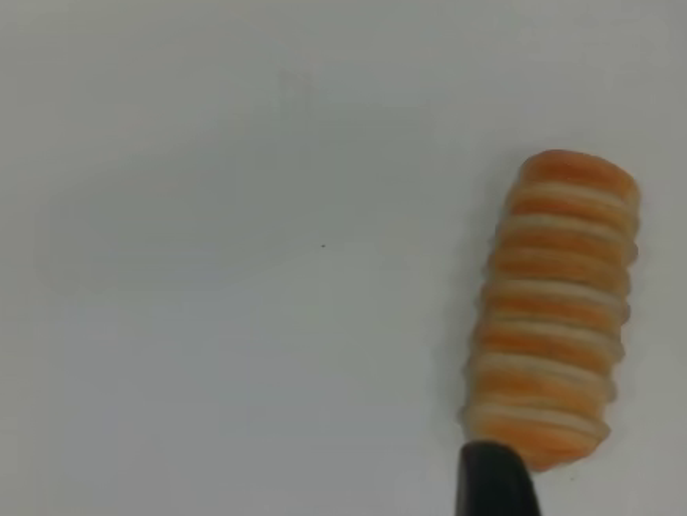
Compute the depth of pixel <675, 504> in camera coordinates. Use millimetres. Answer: ~423 millimetres
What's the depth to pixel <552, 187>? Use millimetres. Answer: ~443 millimetres
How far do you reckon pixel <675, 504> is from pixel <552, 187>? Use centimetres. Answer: ~15.0 centimetres
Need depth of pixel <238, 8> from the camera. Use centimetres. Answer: ~53.8 centimetres
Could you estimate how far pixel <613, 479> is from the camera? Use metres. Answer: ~0.430 metres
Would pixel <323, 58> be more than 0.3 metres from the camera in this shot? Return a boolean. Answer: true
